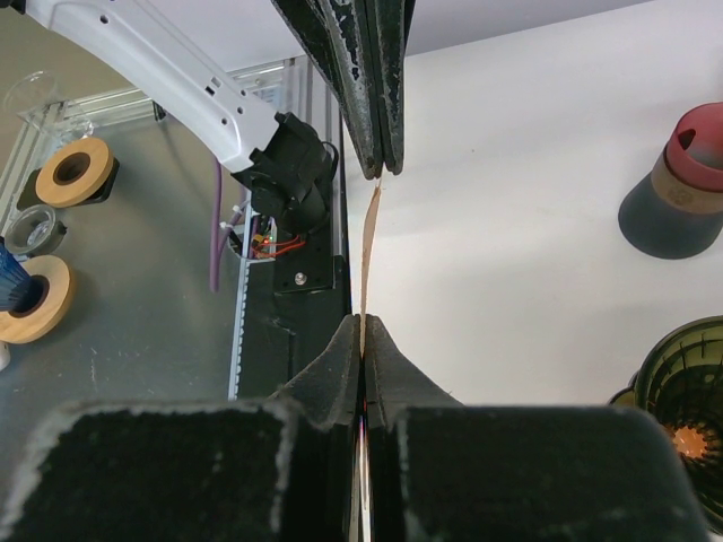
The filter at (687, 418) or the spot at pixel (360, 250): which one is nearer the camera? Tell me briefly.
The filter at (687, 418).
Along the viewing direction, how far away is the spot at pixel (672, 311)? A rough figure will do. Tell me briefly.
42 centimeters, roughly.
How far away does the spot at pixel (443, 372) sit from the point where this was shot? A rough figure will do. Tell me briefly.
44 centimeters, roughly.
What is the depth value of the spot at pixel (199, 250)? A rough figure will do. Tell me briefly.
Around 57 centimeters.
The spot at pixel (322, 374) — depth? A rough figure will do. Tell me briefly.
Close to 9 centimeters.
